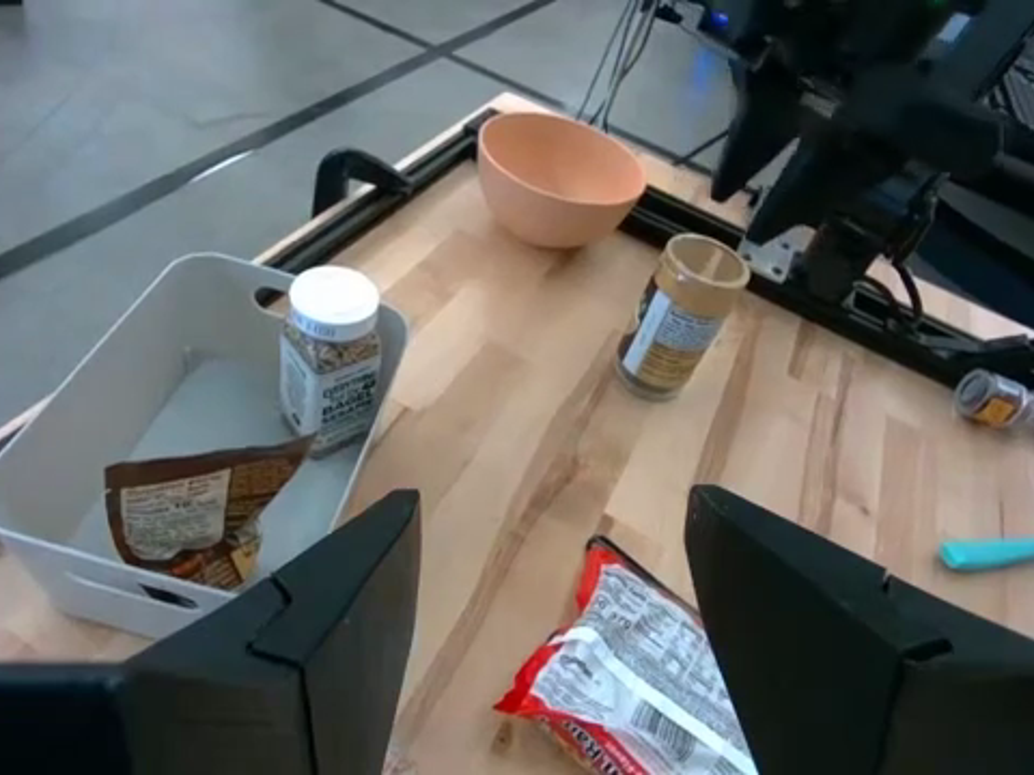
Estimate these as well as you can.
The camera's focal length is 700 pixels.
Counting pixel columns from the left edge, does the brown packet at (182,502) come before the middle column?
yes
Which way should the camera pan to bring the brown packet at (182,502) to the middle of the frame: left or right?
left
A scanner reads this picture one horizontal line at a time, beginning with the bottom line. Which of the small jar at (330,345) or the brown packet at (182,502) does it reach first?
the brown packet
